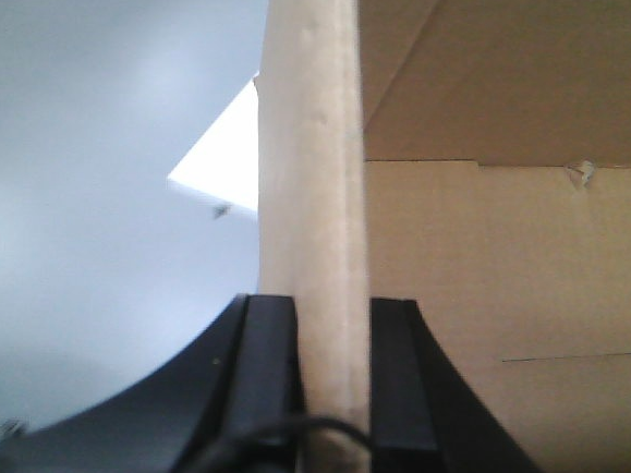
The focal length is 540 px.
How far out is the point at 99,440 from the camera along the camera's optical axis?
0.07 meters

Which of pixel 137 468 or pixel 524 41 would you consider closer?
pixel 137 468

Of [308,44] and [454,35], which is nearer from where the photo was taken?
[308,44]

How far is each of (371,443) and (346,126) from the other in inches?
2.16

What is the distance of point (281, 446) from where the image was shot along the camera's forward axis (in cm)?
7.9

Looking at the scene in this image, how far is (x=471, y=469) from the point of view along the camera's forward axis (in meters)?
0.07

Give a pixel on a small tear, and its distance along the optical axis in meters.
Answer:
[579, 174], 0.385 meters

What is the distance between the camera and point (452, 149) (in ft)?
1.13

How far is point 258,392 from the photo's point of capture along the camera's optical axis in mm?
87

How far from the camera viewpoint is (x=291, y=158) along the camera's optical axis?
12.2 centimetres

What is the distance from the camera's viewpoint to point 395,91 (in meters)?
0.28

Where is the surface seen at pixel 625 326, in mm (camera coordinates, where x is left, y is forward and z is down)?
(-204, 360, 59)

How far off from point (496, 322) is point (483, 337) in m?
0.01

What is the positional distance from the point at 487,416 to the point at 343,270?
0.03m

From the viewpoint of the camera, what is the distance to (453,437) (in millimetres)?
75

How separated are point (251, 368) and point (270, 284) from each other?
0.06 m

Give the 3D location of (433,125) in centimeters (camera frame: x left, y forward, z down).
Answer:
(-6.9, 31.3, -6.5)
